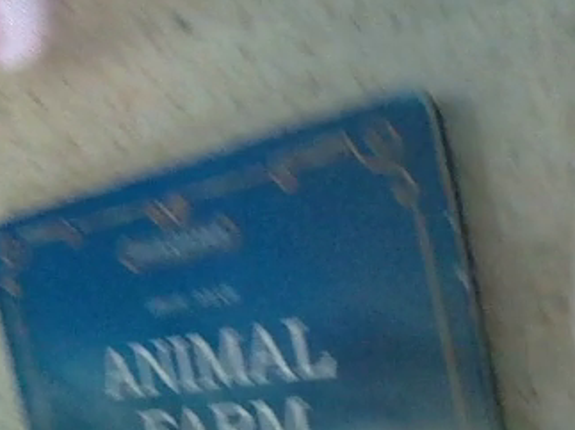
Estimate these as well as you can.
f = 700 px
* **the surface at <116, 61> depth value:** 20 centimetres
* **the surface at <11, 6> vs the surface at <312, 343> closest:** the surface at <312, 343>
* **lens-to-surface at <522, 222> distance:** 15 centimetres
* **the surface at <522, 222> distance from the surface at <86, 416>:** 13 centimetres
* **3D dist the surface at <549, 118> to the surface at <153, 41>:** 11 centimetres
